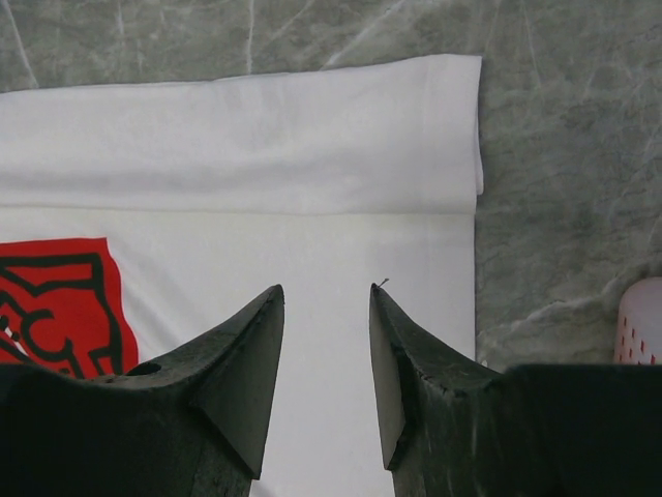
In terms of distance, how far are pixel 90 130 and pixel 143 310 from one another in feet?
0.38

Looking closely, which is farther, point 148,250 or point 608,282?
point 148,250

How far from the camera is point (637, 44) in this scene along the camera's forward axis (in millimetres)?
196

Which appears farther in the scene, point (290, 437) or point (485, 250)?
point (290, 437)

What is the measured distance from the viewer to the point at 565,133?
0.21 meters

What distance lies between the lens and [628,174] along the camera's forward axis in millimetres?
210

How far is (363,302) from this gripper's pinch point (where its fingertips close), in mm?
96

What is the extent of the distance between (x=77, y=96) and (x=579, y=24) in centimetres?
27.5

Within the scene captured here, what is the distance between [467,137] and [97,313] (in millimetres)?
254

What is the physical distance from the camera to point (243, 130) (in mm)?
228

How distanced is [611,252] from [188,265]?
0.24 meters

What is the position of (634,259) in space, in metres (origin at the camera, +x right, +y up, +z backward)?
(0.161, -0.007, -0.219)

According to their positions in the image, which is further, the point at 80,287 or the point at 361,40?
the point at 80,287

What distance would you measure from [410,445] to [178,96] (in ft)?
0.74

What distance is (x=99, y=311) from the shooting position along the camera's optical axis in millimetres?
265

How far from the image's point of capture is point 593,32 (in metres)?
0.20

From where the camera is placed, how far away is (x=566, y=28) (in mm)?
198

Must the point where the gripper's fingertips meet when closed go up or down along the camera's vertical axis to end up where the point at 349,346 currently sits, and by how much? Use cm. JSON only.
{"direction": "down", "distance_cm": 4.3}

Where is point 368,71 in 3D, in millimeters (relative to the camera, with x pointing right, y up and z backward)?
(16, 92, -213)

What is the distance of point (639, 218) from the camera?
214 millimetres

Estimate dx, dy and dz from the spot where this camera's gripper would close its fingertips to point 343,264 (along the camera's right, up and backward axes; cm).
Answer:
(0.8, 0.8, -8.9)

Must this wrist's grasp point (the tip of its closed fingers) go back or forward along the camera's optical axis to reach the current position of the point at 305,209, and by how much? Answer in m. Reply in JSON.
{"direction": "forward", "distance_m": 0.084}

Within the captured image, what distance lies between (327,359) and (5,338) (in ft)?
0.74

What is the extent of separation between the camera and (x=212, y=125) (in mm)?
230

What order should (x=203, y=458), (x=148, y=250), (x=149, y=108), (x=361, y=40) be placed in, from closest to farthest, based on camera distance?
(x=203, y=458) < (x=361, y=40) < (x=149, y=108) < (x=148, y=250)

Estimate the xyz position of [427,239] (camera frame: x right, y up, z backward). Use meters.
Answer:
(0.050, 0.004, -0.230)

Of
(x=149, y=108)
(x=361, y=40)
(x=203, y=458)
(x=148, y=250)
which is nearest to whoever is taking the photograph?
(x=203, y=458)
